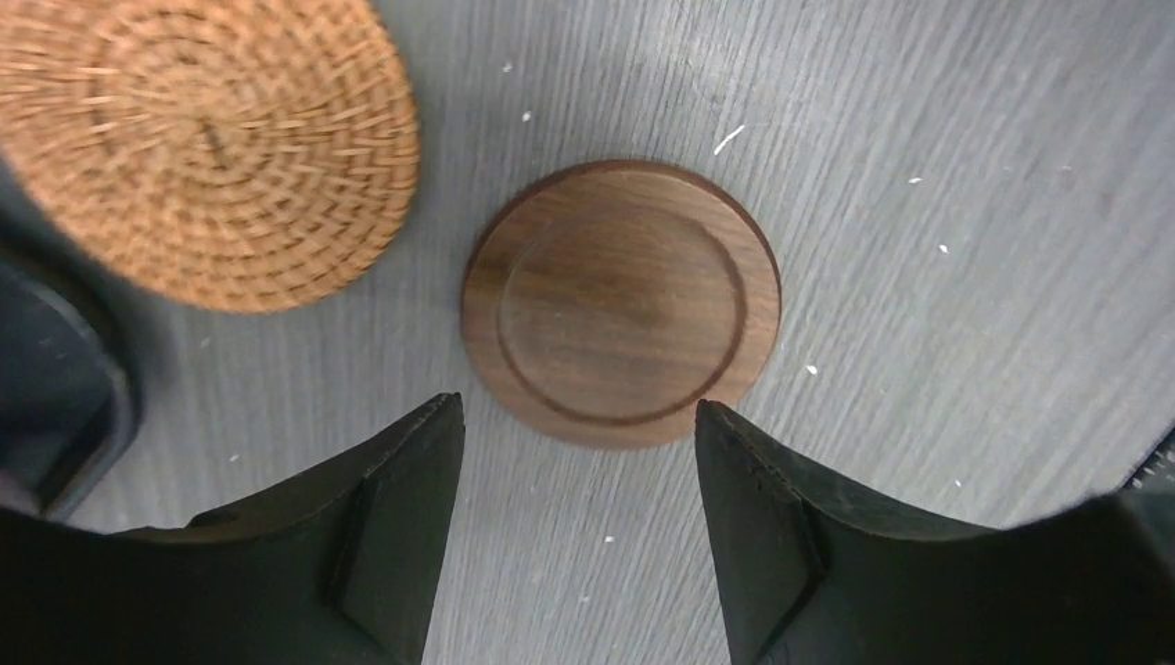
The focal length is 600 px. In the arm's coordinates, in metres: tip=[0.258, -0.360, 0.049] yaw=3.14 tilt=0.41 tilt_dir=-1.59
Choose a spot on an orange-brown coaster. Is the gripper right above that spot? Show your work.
Orange-brown coaster: at (622, 294)
Spot straight below the gripper: (577, 355)
Offset right in the picture ≈ 0.013 m
Offset up in the picture ≈ 0.019 m
Picture right, in the arm's axes = (cos(yaw), sin(yaw)) = (cos(3.14), sin(3.14)) = (-1.000, 0.002)
Picture up, in the arm's axes = (-sin(yaw), cos(yaw)) = (-0.002, -1.000)
Move = offset right * picture right + offset up * picture up = 0.013 * (-1.000, 0.002) + 0.019 * (-0.002, -1.000) = (-0.013, -0.019) m
New position = tip + move = (0.258, -0.360) + (-0.013, -0.019) = (0.245, -0.379) m
Length of the move = sqrt((-0.013)^2 + (-0.019)^2) = 0.023 m
Lined up (within 0.02 m)? 0.023 >= 0.02, so no
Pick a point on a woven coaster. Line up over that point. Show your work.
Woven coaster: at (209, 146)
Spot straight below the gripper: (577, 355)
Offset right in the picture ≈ -0.088 m
Offset up in the picture ≈ 0.060 m
Picture right, in the arm's axes = (cos(yaw), sin(yaw)) = (cos(3.14), sin(3.14)) = (-1.000, 0.002)
Picture up, in the arm's axes = (-sin(yaw), cos(yaw)) = (-0.002, -1.000)
Move = offset right * picture right + offset up * picture up = -0.088 * (-1.000, 0.002) + 0.060 * (-0.002, -1.000) = (0.088, -0.060) m
New position = tip + move = (0.258, -0.360) + (0.088, -0.060) = (0.346, -0.420) m
Length of the move = sqrt(0.088^2 + (-0.060)^2) = 0.107 m
Lined up already (within 0.02 m)? 0.107 >= 0.02, so no
